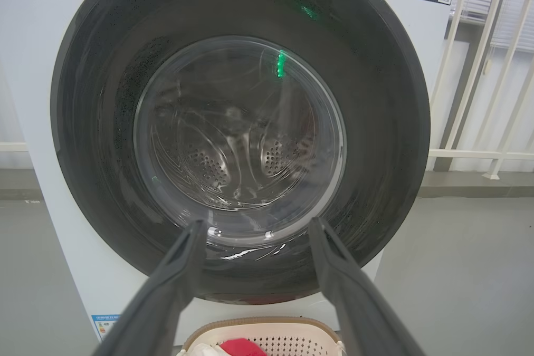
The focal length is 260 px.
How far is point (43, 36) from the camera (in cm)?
30.3
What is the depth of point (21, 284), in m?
0.746
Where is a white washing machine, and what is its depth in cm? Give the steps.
Position in the image: (227, 111)
Endpoints: (36, 170), (423, 170)
Apparent size = 423 - 36 = 387 px
Actual size: about 55.8 cm
Distance from the camera = focal length * actual size / apparent size = 260 * 55.8 / 387 = 37.5 cm
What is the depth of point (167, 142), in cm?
42.0
